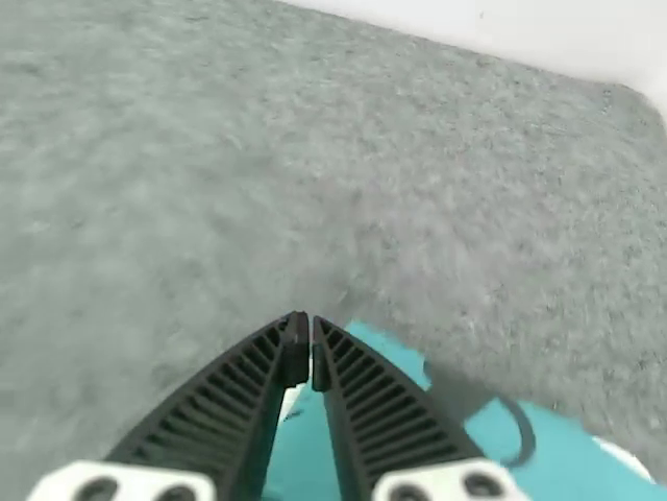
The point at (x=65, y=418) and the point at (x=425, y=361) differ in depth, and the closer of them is the point at (x=65, y=418).
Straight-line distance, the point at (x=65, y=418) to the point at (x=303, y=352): 10.4 cm.
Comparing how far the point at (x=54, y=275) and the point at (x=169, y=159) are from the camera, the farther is the point at (x=169, y=159).
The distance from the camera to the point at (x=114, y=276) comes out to 19.2 cm.
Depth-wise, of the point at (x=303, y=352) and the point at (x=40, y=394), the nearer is the point at (x=303, y=352).
